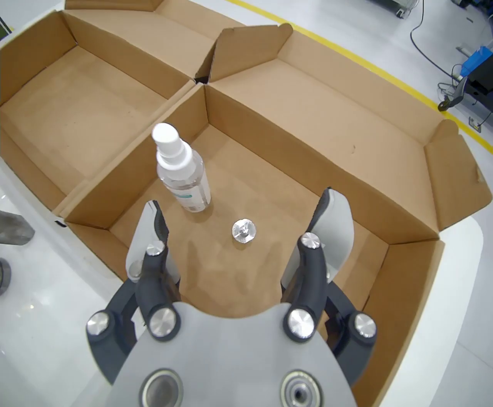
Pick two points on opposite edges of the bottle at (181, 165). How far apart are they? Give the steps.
True size ≈ 3.6 cm
Opposite edges: (163, 181), (197, 152)
Size in the image = √((197 − 163)² + (181 − 152)²) = 45 px
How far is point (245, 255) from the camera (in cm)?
22.4
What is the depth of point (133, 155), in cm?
19.5
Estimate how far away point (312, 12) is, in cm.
147.2
